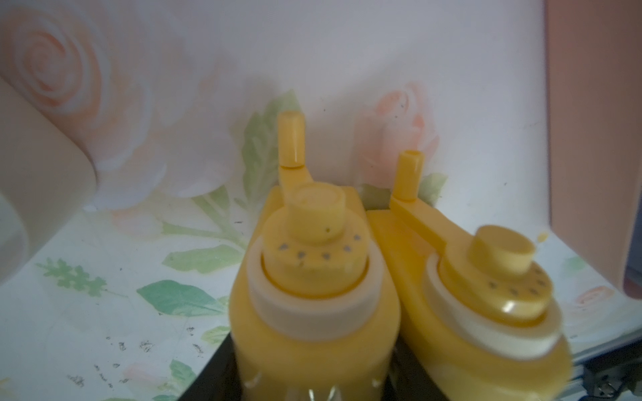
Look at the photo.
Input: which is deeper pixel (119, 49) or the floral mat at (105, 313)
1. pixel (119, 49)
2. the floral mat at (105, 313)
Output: 2
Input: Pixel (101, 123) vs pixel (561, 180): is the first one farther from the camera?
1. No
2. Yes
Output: 1
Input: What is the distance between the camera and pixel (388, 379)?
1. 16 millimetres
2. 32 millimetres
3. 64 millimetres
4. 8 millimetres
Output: 3
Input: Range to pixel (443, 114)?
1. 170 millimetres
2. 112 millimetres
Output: 2
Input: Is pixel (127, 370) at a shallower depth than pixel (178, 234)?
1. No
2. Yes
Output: 1
